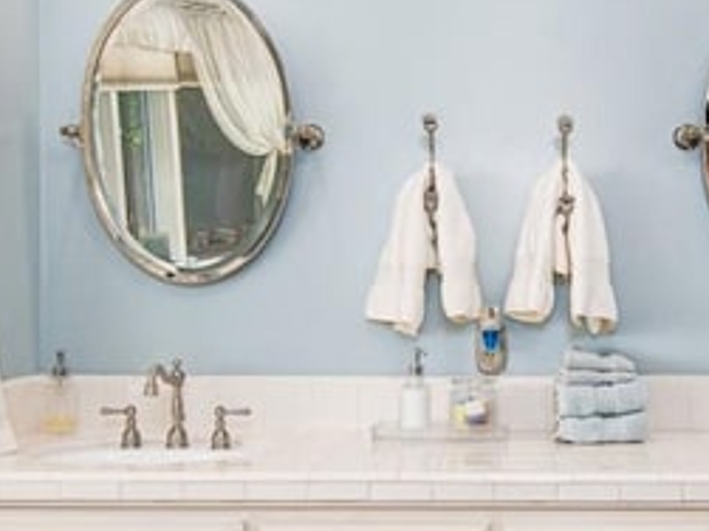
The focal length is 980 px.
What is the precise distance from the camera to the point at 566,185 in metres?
2.21

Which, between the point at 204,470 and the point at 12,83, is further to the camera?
the point at 12,83

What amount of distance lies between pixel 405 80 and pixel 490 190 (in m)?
0.33

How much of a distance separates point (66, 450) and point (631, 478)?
1.19 m

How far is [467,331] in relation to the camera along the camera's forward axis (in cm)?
232

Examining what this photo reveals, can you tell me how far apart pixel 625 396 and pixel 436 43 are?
0.94m

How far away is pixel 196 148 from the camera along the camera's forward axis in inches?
94.2

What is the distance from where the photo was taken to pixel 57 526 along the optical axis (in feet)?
5.97

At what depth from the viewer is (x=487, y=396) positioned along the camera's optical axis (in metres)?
2.23

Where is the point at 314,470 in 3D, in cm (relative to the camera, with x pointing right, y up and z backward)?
(-7, -37, -177)

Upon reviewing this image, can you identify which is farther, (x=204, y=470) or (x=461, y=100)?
(x=461, y=100)

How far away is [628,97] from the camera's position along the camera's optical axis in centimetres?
227

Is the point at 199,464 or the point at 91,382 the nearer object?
the point at 199,464

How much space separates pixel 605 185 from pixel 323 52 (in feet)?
2.41

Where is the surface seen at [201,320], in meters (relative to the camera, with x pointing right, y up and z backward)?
(-0.35, -0.13, -2.39)

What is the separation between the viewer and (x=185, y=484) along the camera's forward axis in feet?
5.83

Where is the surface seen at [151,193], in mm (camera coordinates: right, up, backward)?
(-464, 164, -2397)

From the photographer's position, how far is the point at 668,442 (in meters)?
2.07

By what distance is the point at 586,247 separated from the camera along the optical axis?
2.16m

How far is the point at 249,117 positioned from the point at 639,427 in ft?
3.74

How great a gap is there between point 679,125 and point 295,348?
1.05m
